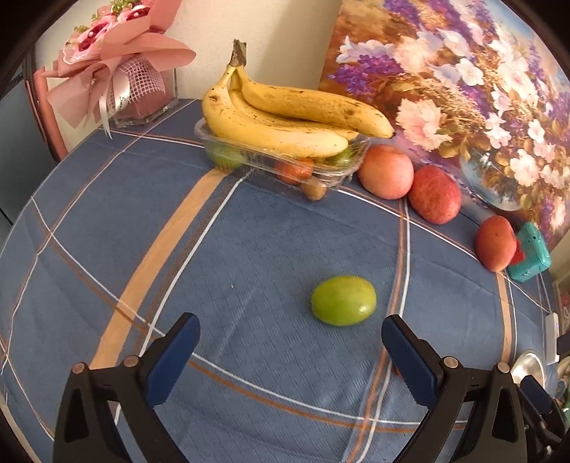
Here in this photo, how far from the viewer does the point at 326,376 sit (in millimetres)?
149

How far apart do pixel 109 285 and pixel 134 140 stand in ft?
0.882

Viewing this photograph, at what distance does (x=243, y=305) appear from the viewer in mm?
171

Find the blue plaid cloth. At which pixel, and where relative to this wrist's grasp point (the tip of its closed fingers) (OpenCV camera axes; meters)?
(106, 249), offset (-0.193, -0.035, 0.043)

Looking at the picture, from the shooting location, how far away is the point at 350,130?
0.222 m

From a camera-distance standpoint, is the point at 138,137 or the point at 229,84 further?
the point at 138,137

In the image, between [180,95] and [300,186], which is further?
[180,95]

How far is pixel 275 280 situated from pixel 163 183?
0.181 metres

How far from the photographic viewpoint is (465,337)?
0.171 meters

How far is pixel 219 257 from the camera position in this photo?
0.619 feet

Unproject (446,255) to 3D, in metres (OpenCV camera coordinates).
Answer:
(0.199, 0.008, 0.223)

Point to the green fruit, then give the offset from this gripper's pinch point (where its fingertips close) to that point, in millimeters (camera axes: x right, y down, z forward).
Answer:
[343, 300], offset (40, 2, 22)

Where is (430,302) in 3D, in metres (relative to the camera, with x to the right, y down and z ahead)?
(0.148, 0.055, 0.189)

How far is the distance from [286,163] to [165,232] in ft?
0.452

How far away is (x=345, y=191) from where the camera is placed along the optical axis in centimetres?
25.0

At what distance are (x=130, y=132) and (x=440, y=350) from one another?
56.7 centimetres

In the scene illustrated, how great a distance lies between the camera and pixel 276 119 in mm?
220

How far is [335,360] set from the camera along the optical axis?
0.157 meters

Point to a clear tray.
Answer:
(270, 160)

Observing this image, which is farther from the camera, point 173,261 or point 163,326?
point 173,261
